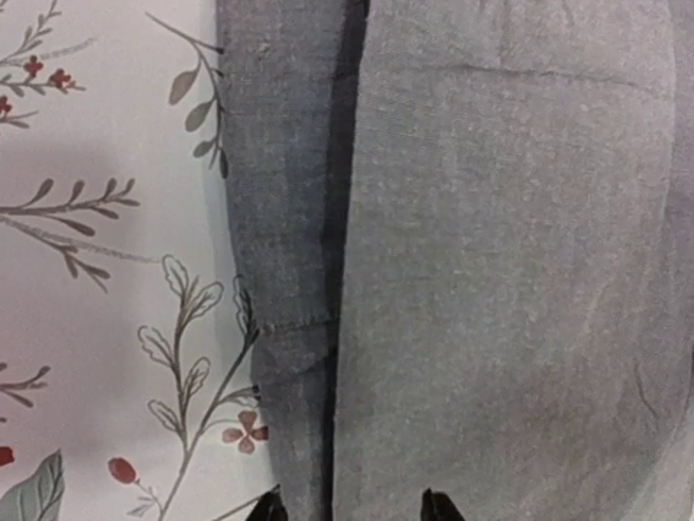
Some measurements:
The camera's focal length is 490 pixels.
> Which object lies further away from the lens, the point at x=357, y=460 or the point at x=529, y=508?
point at x=529, y=508
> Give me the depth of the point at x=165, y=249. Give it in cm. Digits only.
10.2
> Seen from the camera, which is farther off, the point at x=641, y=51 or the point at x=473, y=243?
point at x=641, y=51
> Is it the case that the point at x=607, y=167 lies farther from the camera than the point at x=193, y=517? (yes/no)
Yes.
